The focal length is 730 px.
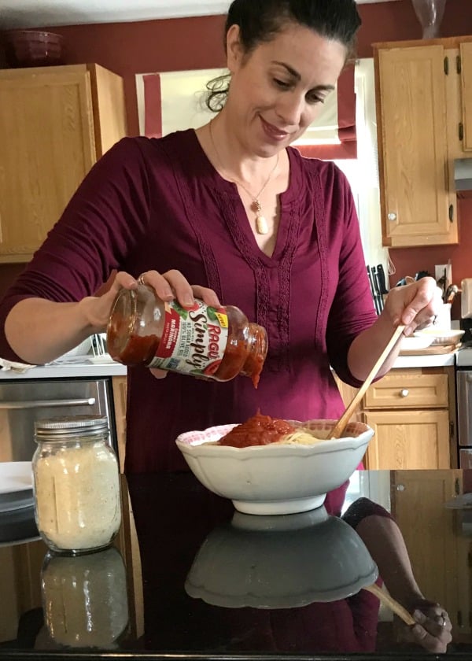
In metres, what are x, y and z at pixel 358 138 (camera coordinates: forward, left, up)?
(3.28, -0.55, 0.86)

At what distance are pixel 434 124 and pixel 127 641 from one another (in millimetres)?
2673

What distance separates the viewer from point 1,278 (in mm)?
3465

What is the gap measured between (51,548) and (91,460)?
105mm

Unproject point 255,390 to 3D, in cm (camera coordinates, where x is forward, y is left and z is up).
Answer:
(120, -3, -10)

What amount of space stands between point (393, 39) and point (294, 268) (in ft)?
7.66

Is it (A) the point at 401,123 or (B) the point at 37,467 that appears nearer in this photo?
(B) the point at 37,467

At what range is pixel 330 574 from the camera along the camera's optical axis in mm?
679

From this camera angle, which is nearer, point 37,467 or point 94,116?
point 37,467

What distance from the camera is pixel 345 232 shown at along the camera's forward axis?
52.1 inches

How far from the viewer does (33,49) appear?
316 centimetres

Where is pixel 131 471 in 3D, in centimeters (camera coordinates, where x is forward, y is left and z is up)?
(123, 18, -24)

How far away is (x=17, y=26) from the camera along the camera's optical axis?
339cm

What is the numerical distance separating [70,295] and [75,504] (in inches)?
17.0

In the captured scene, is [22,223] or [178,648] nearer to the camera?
[178,648]

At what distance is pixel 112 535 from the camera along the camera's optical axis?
0.78m

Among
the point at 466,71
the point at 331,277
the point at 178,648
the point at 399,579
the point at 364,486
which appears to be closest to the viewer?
the point at 178,648

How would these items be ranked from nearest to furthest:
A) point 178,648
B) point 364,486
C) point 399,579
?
1. point 178,648
2. point 399,579
3. point 364,486

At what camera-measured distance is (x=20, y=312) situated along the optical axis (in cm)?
102

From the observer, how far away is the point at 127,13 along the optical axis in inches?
130

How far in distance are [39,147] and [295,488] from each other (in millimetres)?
2649

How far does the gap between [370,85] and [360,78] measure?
0.05m

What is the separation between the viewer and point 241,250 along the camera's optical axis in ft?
3.96
